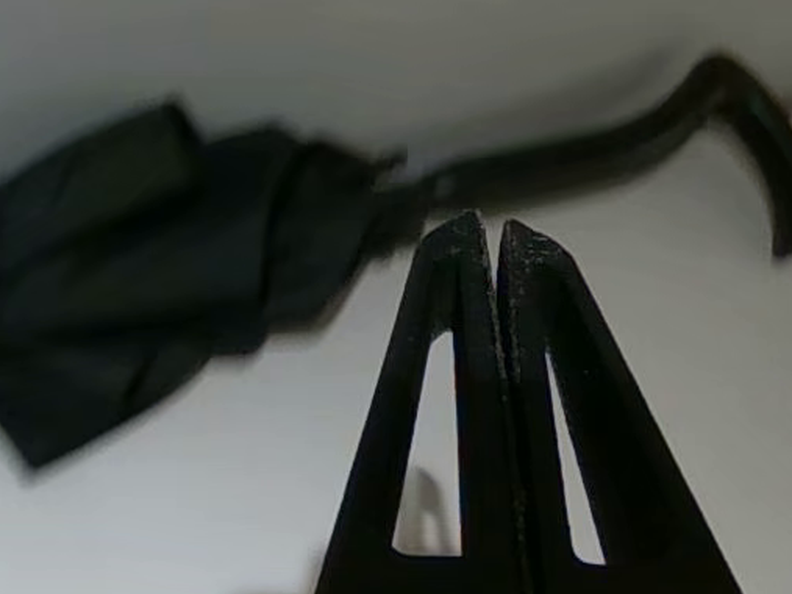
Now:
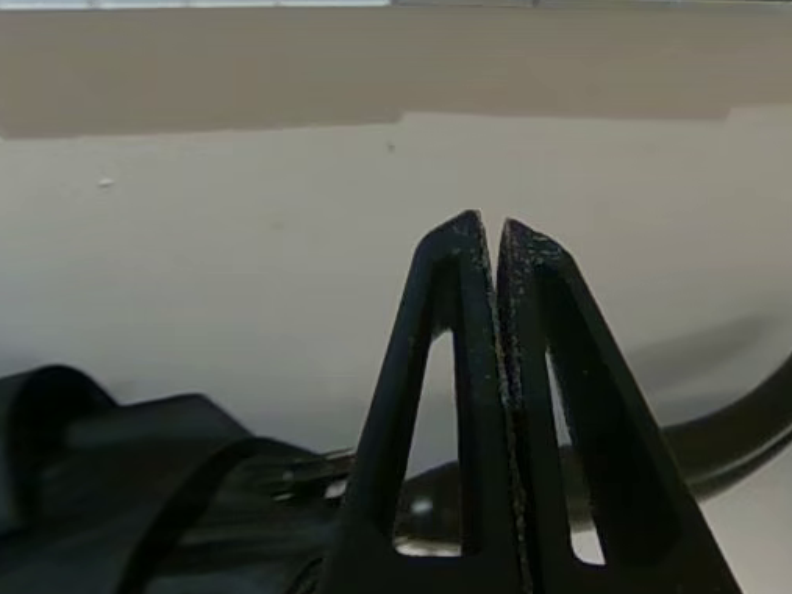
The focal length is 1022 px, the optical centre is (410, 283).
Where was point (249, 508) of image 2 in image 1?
[331, 183]
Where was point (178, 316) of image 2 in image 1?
[257, 59]
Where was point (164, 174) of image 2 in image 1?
out of view
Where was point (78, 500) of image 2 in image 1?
[225, 174]
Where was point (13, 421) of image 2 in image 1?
[172, 123]
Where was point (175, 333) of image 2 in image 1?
[254, 74]
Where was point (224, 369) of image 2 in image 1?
[285, 104]
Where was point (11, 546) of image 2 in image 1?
[189, 202]
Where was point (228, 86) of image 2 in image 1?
out of view
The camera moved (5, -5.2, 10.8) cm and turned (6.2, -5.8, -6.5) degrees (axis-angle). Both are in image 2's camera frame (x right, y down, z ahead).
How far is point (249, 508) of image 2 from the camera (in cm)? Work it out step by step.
Same point in image 1: (331, 183)
Lens distortion: small
With the camera's turn undone = (331, 183) rotated by (-6.2, 5.8, 6.5) degrees = (440, 291)
Parallax in y = 291 - 508 = -217 px
Pixels from centre = 291 - 283 = 8 px
Depth = (focal length × move down - pixels from centre × move ahead) / parallax = (1022 × (-5.2) - 8 × 10.8) / (-217) = (-5314.4 - 86.4) / (-217) = -5400.8 / (-217) = 24.9 cm
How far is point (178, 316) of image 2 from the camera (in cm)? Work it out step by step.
Same point in image 1: (257, 59)
Lens distortion: small
With the camera's turn undone = (257, 59) rotated by (-6.2, 5.8, 6.5) degrees = (383, 164)
Parallax in x = 383 - 178 = 205 px
Pixels from centre = 383 - 410 = -27 px
Depth = (focal length × move right - pixels from centre × move ahead) / parallax = (1022 × 5 - (-27) × 10.8) / 205 = (5110 - (-291.6)) / 205 = 5401.6 / 205 = 26.3 cm
